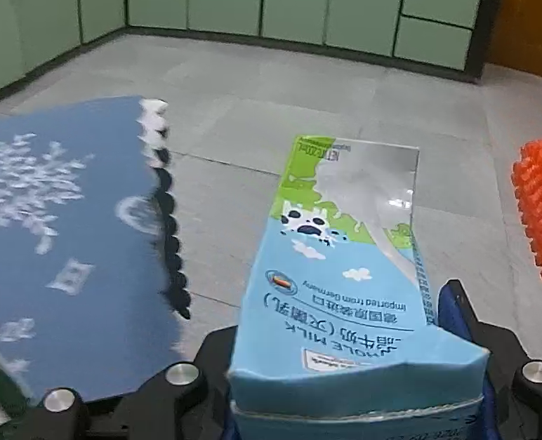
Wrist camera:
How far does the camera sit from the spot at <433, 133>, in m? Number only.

1.5

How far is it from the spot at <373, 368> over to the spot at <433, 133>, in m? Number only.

1.6

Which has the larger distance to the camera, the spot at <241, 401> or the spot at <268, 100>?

spot at <268, 100>

